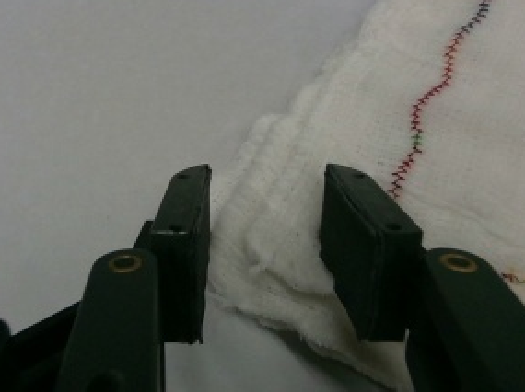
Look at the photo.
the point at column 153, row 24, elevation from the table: 0.0 centimeters.
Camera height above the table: 11.2 centimeters.
